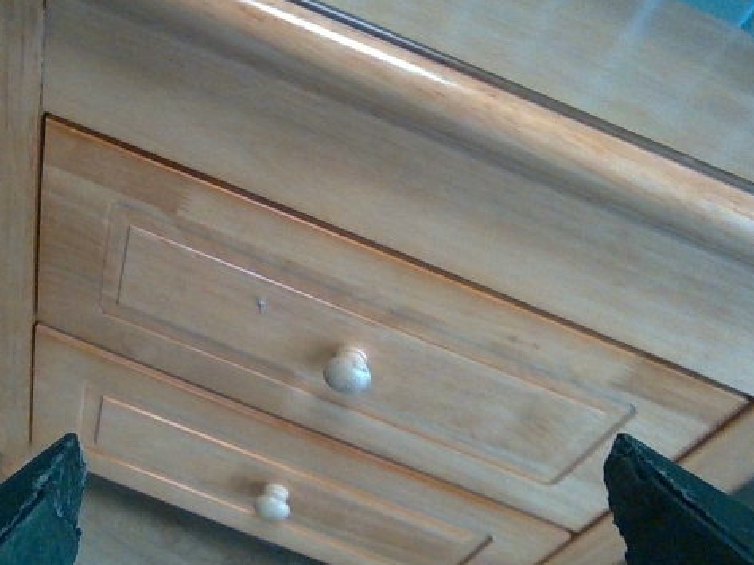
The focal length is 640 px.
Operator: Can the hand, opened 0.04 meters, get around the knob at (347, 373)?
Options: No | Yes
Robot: Yes
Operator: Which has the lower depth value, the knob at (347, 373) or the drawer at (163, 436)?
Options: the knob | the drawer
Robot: the knob
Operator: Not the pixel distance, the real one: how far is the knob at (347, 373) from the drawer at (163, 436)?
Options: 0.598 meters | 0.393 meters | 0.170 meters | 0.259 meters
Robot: 0.170 meters
